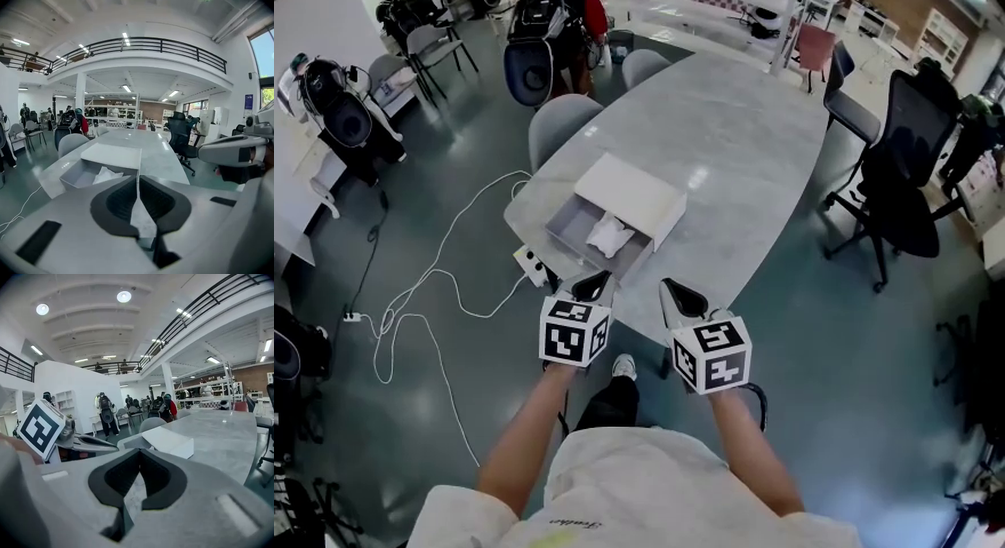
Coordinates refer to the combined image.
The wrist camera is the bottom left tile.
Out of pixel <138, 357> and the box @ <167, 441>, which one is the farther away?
Looks like pixel <138, 357>.
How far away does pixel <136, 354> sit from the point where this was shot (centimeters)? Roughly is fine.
Maybe 472 cm.
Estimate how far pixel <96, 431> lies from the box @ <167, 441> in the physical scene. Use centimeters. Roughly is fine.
Looks like 313 cm.
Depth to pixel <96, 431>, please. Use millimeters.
About 2888 mm from the camera.
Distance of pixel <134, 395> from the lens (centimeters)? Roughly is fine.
Looks like 488 cm.
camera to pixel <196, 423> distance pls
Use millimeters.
The camera is 582 mm from pixel <196, 423>.
